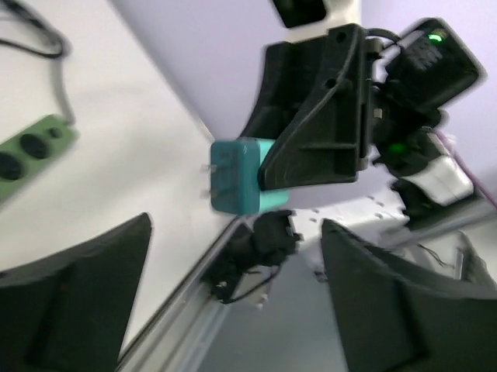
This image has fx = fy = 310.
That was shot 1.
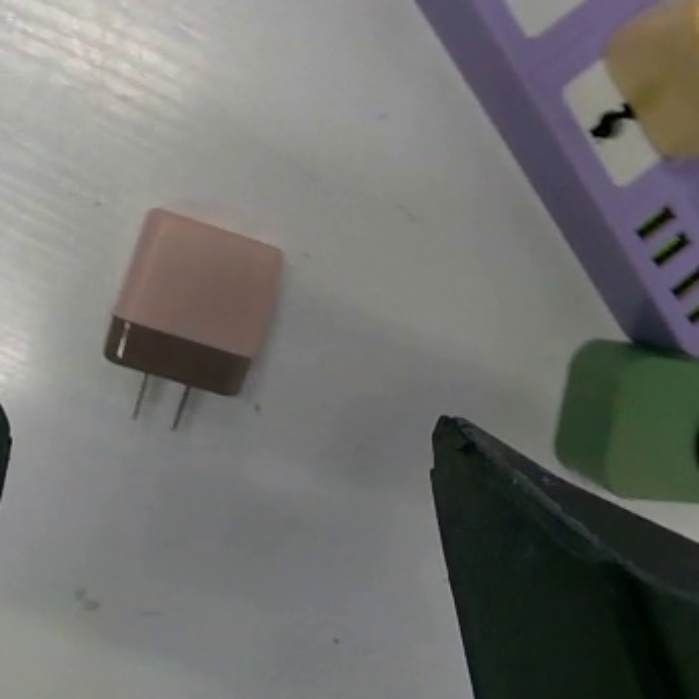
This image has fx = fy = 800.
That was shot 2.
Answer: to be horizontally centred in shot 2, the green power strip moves left.
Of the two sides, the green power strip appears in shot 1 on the left.
